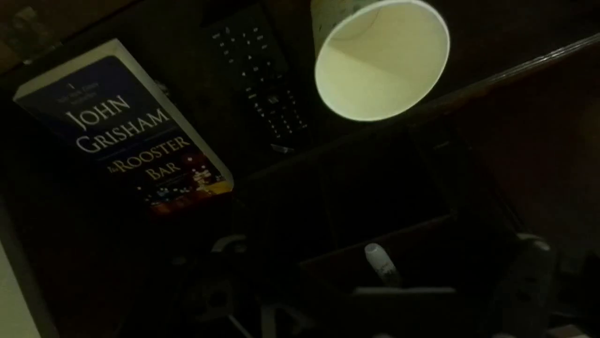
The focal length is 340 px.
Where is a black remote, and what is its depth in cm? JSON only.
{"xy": [244, 43], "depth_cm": 28.9}
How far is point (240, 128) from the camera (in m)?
0.391
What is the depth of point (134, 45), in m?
0.306
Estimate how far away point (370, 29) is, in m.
0.288
